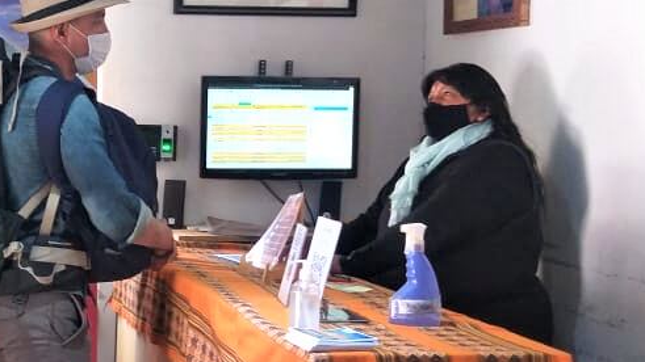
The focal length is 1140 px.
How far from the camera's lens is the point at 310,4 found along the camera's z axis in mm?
3773

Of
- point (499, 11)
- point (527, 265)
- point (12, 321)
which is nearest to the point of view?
point (12, 321)

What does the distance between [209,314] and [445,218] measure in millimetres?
692

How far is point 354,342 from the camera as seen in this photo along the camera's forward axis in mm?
1931

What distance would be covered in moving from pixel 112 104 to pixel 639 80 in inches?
62.5

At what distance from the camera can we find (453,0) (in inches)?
147

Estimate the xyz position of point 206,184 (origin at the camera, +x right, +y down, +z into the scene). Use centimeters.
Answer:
(-38, 1, 371)

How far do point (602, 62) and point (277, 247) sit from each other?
3.39ft

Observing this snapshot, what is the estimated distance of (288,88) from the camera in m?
3.66

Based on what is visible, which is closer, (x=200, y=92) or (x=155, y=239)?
(x=155, y=239)

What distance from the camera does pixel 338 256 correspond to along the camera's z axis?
3032 millimetres

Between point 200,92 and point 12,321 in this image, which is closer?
point 12,321

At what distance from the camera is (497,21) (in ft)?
11.4

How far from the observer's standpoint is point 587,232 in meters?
3.04

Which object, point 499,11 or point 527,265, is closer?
point 527,265

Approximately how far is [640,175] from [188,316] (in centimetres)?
112

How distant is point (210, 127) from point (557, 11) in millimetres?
1091

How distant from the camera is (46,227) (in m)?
2.36

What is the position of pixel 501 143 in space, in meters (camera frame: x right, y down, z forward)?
(0.43, -0.09, 2.88)

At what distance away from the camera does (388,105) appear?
3906 millimetres

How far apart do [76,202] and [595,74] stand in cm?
138

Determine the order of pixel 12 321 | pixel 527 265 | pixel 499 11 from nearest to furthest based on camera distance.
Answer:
1. pixel 12 321
2. pixel 527 265
3. pixel 499 11

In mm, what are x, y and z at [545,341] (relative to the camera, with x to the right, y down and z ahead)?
(538, 394, 2902)
